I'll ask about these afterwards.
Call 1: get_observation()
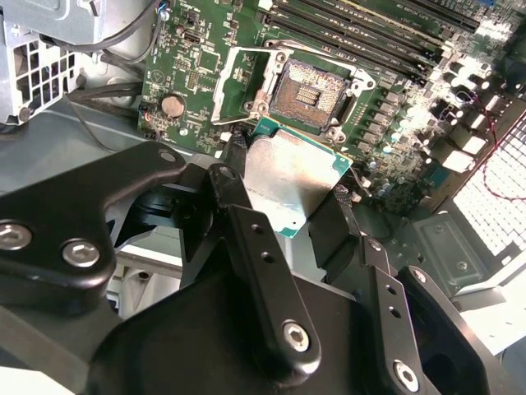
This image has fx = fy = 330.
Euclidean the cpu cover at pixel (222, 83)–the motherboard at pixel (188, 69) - 0.032 m
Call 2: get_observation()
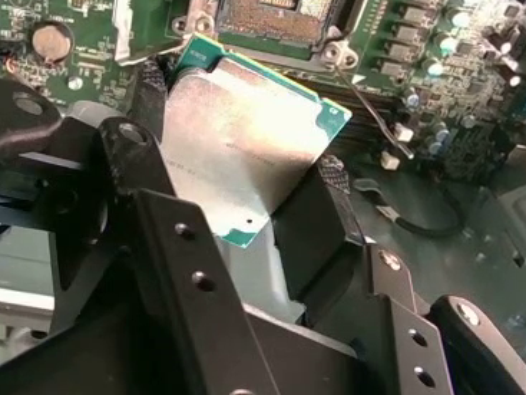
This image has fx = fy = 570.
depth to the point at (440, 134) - 0.342 m
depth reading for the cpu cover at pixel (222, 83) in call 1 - 0.289 m
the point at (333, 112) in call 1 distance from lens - 0.299 m
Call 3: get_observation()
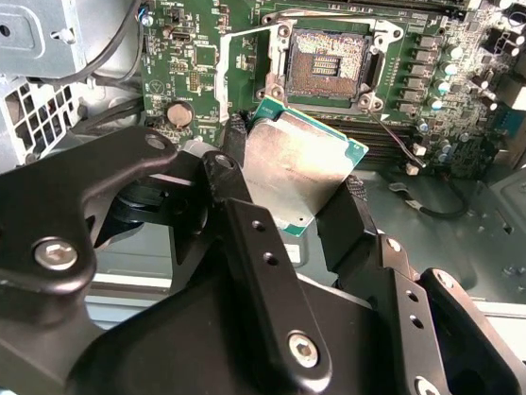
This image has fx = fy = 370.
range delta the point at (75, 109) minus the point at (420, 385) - 0.248 m
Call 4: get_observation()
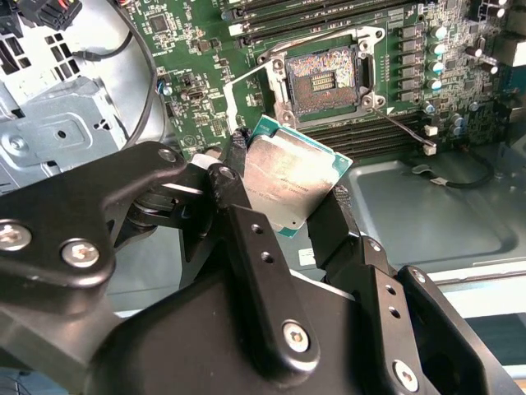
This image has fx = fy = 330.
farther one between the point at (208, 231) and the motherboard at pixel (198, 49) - the motherboard at pixel (198, 49)
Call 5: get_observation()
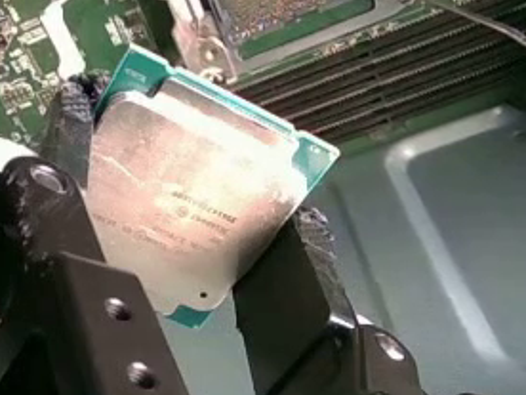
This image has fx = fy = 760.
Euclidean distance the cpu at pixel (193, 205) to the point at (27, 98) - 0.175 m
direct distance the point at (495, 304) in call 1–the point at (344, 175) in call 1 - 0.168 m
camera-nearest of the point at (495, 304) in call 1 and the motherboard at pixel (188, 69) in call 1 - the point at (495, 304) in call 1
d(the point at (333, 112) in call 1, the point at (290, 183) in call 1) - 0.176 m
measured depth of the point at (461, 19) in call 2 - 0.301 m
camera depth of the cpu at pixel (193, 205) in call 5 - 0.144 m
